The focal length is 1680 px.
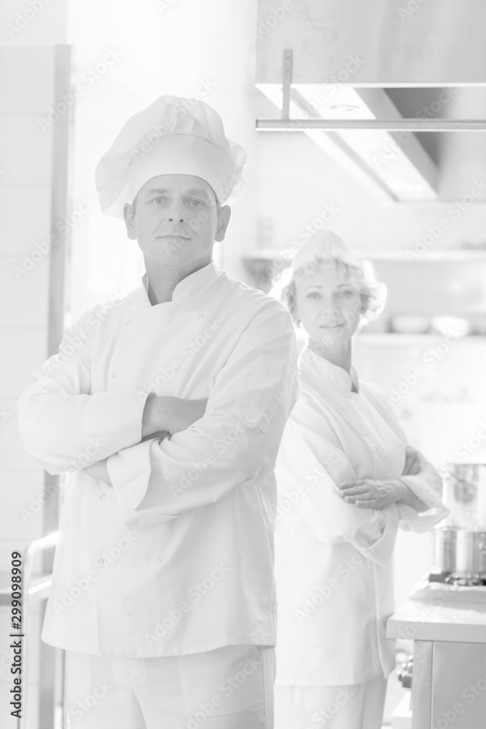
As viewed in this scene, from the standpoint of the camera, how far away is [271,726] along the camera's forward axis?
9.40ft

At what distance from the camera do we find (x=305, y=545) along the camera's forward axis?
3930mm

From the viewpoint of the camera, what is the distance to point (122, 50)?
575 cm

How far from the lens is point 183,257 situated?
306 cm

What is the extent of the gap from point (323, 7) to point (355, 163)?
2.28ft

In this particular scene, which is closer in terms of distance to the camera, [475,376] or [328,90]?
[328,90]

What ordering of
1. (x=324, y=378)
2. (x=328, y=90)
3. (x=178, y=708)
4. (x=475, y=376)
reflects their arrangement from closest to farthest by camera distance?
(x=178, y=708) → (x=328, y=90) → (x=324, y=378) → (x=475, y=376)

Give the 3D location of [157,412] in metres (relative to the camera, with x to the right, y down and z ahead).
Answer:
(-0.15, 0.08, 2.87)

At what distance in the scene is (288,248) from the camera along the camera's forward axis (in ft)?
31.9

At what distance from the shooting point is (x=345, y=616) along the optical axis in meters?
3.82

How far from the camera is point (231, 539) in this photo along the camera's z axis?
9.22ft

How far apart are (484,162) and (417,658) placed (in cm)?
166

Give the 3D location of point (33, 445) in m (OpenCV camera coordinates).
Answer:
(-0.38, 0.14, 3.00)

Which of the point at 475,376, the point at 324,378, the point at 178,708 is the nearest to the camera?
the point at 178,708

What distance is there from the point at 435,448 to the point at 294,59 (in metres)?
6.32

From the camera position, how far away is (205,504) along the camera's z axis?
278cm

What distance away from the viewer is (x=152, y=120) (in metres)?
3.11

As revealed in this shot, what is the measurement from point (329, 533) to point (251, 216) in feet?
20.1

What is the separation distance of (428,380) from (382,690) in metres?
5.46

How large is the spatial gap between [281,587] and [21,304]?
125 cm

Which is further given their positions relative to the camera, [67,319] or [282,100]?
[67,319]

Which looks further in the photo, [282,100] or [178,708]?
[282,100]

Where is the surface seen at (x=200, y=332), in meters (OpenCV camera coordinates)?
(-0.08, -0.06, 3.05)
